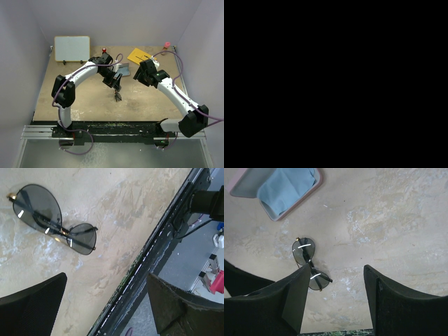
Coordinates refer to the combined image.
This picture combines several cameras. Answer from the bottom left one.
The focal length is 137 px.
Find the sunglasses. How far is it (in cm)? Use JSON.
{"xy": [52, 220], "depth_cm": 20.5}
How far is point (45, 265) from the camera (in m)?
0.224
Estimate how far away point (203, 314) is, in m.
0.057
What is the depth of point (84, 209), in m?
0.229
